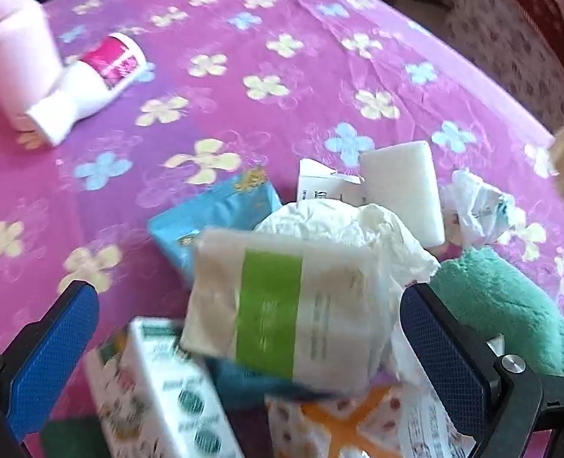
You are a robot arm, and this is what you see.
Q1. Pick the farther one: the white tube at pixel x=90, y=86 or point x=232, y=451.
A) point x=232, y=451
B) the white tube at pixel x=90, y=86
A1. B

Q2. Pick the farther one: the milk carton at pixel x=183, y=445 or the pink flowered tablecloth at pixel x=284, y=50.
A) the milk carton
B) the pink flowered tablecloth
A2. B

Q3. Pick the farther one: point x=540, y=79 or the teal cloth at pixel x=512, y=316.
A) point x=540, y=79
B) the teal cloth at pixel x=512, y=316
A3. A

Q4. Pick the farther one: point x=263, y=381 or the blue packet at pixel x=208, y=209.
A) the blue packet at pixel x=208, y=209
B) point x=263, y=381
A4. A

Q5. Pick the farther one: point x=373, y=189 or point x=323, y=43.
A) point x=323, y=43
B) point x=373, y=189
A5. A

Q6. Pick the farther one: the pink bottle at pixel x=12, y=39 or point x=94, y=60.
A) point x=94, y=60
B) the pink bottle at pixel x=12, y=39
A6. A

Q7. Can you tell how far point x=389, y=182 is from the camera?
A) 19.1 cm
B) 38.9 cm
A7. A

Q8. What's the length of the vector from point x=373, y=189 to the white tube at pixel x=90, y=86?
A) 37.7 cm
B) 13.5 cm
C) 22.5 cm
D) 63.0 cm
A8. C

